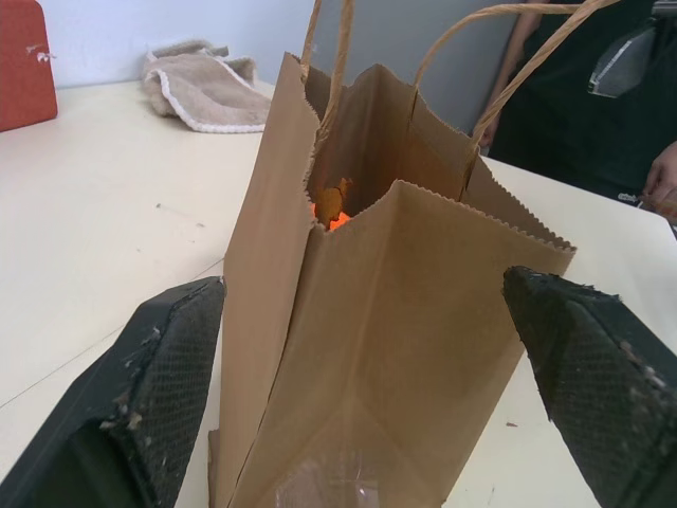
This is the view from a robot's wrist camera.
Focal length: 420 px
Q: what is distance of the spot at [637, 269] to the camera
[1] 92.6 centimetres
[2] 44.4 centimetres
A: 2
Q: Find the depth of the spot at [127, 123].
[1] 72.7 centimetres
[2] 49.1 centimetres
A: 2
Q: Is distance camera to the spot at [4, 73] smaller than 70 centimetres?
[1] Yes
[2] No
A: 1
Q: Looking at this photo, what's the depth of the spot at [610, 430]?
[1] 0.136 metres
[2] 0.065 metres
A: 2
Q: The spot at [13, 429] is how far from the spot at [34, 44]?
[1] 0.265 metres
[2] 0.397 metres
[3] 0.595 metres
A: 2
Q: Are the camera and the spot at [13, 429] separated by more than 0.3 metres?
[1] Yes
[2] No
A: 2
